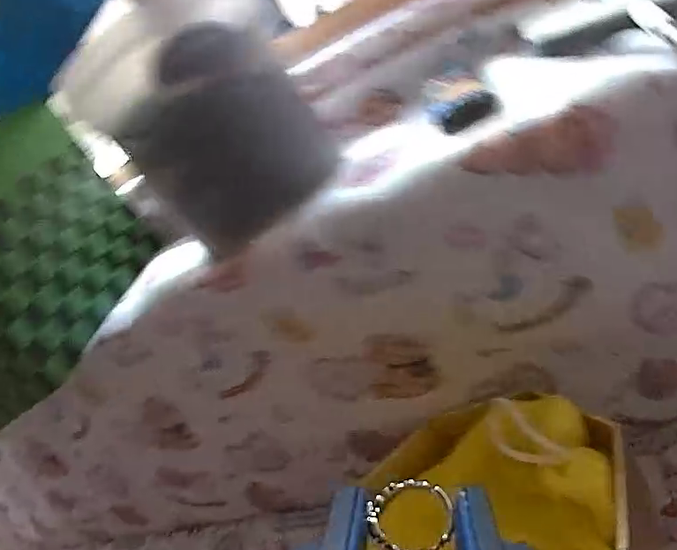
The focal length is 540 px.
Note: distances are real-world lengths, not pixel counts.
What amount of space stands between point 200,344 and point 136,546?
0.22m

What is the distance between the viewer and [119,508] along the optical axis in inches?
13.28

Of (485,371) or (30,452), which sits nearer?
(485,371)

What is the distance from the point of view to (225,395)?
24.6cm

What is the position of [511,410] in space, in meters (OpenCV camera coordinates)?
(0.058, 0.045, 0.172)

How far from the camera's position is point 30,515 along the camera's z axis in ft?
1.27

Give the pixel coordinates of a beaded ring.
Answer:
(412,524)

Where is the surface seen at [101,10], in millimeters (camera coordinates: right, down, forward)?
(-118, -133, 225)

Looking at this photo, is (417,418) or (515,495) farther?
(417,418)

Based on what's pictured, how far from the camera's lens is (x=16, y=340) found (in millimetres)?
229

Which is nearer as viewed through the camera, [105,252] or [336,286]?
[336,286]

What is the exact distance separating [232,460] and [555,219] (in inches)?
8.06

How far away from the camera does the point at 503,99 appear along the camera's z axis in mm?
171

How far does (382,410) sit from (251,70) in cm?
15.3

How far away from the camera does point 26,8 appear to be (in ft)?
0.73

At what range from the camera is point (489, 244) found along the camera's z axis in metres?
0.17

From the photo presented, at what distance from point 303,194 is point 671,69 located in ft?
0.47

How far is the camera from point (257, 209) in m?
0.21
